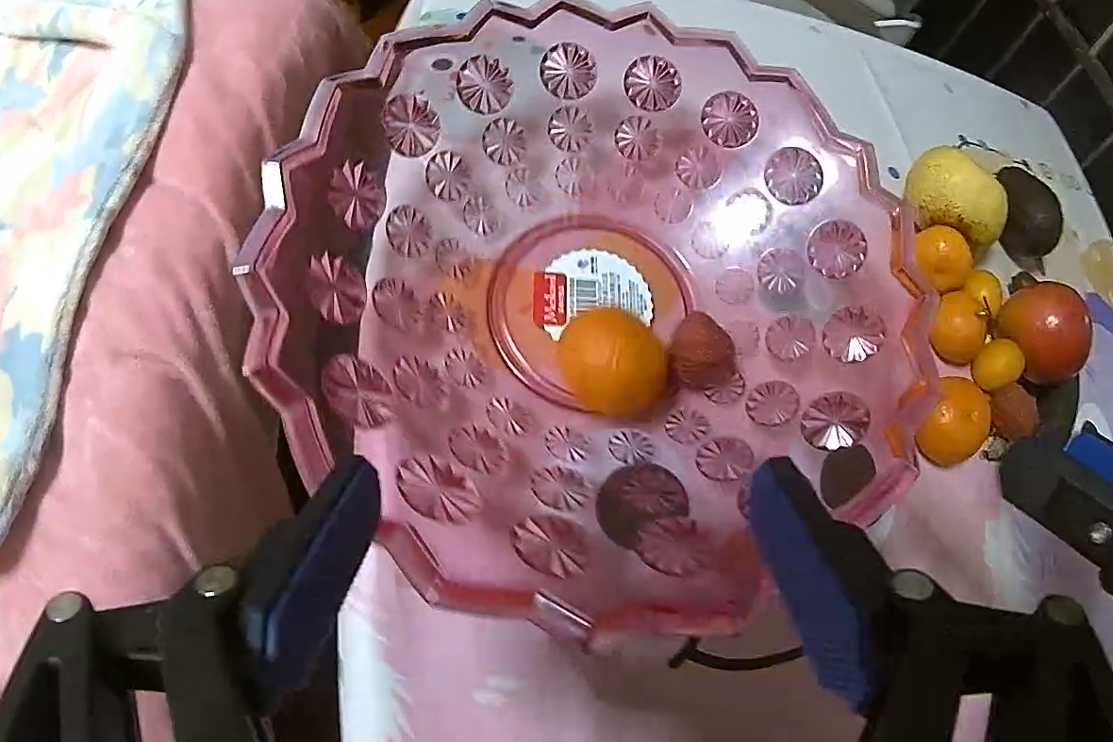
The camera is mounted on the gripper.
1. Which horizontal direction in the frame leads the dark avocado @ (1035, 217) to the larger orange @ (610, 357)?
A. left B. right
A. left
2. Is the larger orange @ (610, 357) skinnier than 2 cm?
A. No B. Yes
A. No
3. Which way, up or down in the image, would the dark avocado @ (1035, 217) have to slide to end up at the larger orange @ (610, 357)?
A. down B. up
A. down
